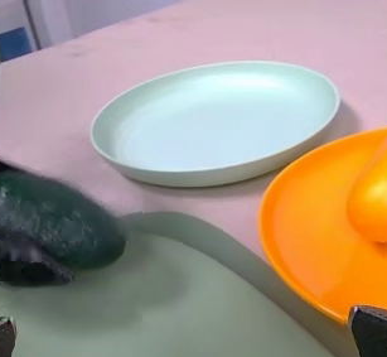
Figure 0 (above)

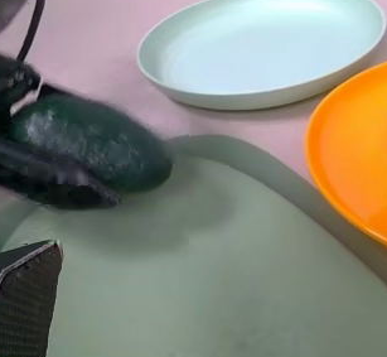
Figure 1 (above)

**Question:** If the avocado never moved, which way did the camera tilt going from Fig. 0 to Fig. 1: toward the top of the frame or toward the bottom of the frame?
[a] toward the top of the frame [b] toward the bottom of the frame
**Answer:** b

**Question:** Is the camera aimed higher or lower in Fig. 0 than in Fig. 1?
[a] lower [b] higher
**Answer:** b

